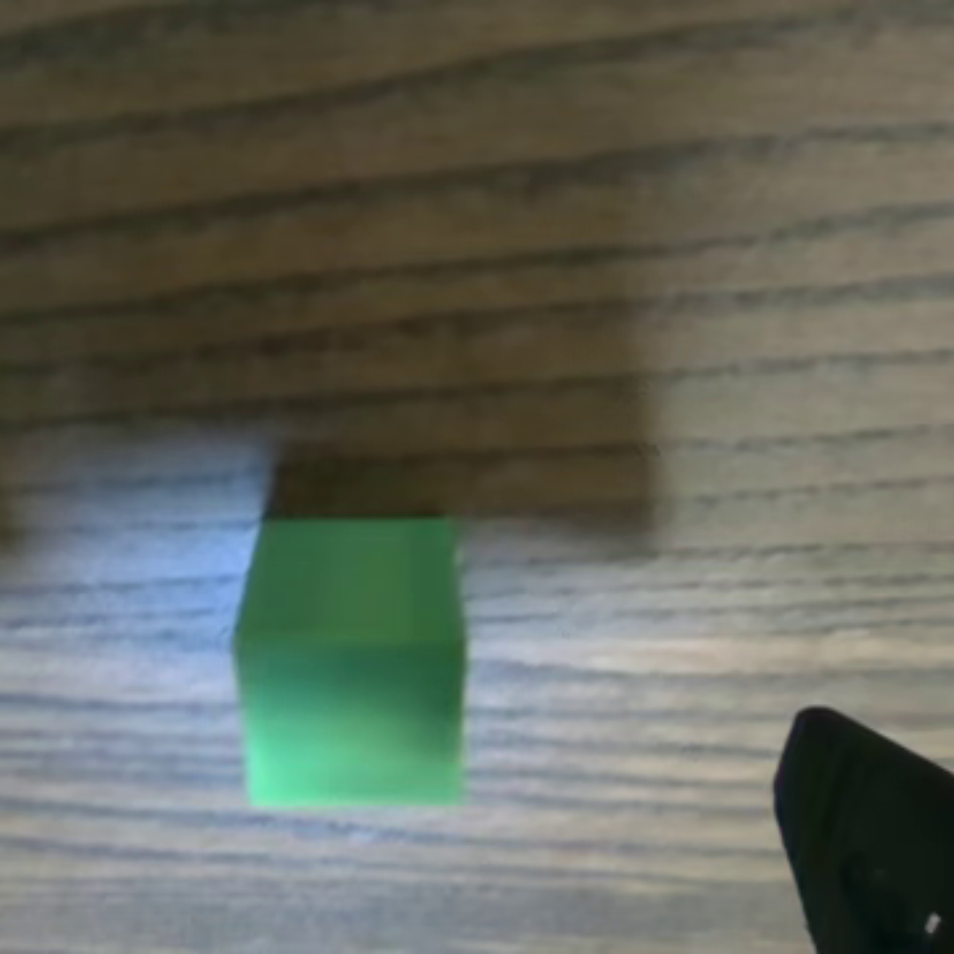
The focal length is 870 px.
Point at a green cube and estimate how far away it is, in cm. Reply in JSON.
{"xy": [353, 663], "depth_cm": 9.7}
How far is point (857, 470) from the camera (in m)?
0.123
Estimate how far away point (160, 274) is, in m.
0.111
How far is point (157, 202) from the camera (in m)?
0.107
